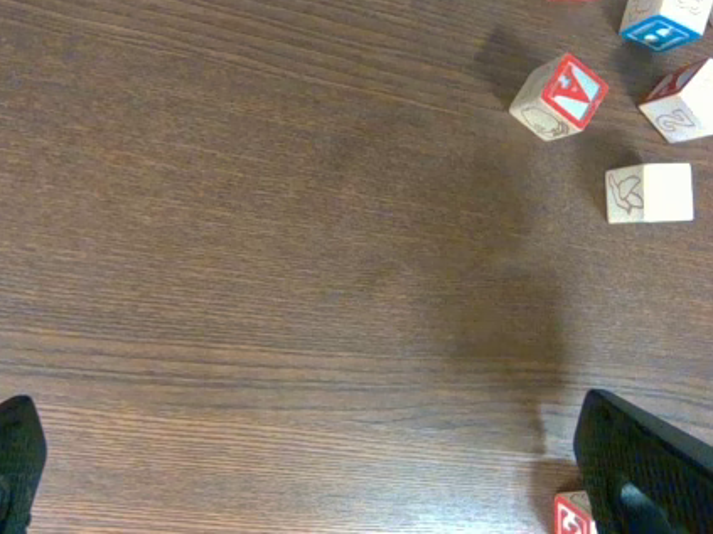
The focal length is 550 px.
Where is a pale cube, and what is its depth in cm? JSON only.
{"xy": [651, 189], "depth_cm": 28.5}
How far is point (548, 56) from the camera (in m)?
0.31
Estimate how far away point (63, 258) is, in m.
0.26
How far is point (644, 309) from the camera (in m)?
0.32
